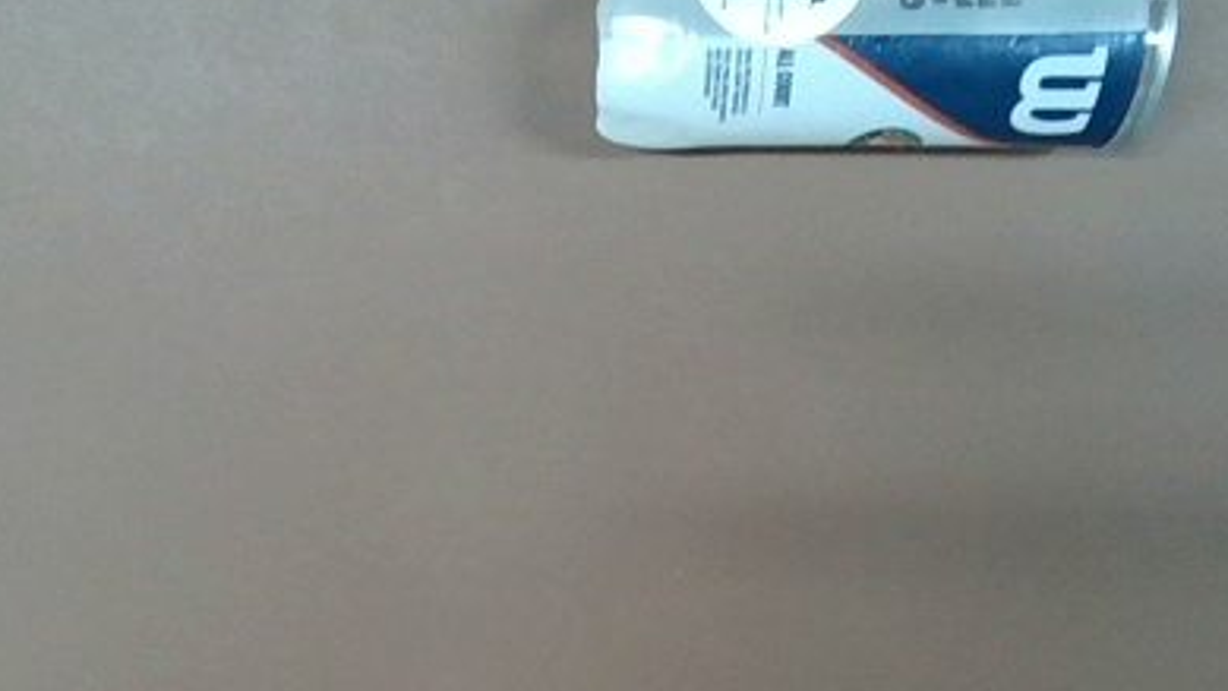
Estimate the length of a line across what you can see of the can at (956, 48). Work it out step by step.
Physical size ≈ 21.6 cm
Edges: (598, 48), (1172, 48)
Size in the image = 1172 - 598 = 574 px
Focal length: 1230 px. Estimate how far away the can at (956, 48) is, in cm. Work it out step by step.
Distance from the camera = focal length × physical size / size in the image = 1230 × 21.6 / 574 = 46.3 cm
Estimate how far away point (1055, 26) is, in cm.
45.8
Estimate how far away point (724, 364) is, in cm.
57.6
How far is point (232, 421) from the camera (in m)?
0.603
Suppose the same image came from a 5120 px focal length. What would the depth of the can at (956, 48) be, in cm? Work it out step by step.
Distance from the camera = focal length × physical size / size in the image = 5120 × 21.6 / 574 = 192.7 cm
